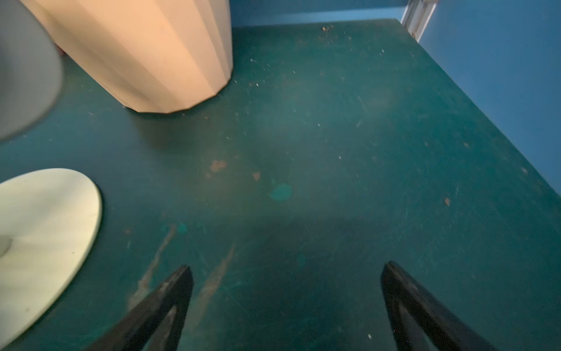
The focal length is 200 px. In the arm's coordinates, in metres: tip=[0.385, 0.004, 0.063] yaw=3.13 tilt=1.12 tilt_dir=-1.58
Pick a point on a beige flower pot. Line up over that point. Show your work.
Beige flower pot: at (152, 49)
Spot straight below the gripper: (289, 292)
Error right in the picture ≈ -0.120 m
Error up in the picture ≈ 0.164 m
Picture right, in the arm's axes = (cos(yaw), sin(yaw)) = (cos(3.13), sin(3.13)) = (-1.000, 0.012)
Picture up, in the arm's axes = (-sin(yaw), cos(yaw)) = (-0.012, -1.000)
Move = error right · picture right + error up · picture up = -0.120 · (-1.000, 0.012) + 0.164 · (-0.012, -1.000) = (0.118, -0.165) m
New position = tip + move = (0.385, 0.004) + (0.118, -0.165) = (0.503, -0.161) m
Length of the move = √(0.118² + (-0.165)²) = 0.203 m
Lined up already (within 0.02 m)? 0.203 ≥ 0.02, so no
